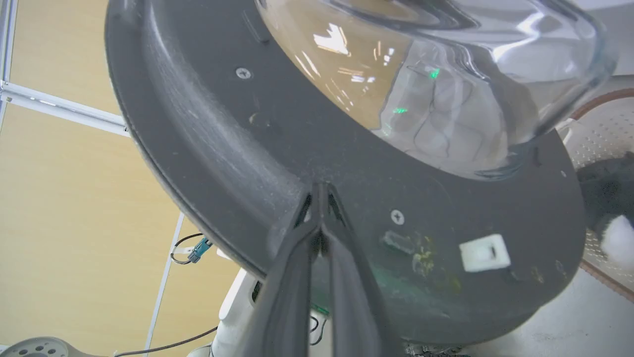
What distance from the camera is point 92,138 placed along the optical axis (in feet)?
3.503

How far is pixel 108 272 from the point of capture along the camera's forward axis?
3.071ft

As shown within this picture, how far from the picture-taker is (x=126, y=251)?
3.153 ft

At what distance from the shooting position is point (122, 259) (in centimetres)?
95.6

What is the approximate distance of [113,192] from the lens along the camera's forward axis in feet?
3.439

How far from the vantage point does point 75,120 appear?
1.021 metres

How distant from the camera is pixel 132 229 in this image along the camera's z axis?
3.228ft

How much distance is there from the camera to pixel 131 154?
3.689 feet

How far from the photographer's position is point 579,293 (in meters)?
0.389
